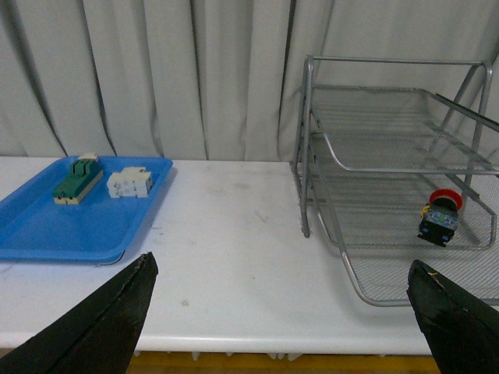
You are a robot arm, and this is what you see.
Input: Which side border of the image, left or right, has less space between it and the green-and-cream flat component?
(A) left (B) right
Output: (A) left
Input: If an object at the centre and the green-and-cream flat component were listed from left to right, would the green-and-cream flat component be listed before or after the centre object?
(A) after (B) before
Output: (B) before
